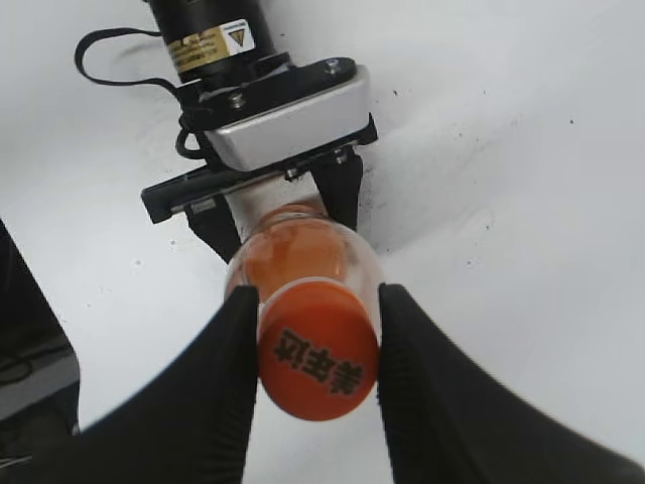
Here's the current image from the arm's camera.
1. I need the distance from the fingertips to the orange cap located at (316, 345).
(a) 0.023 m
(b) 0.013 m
b
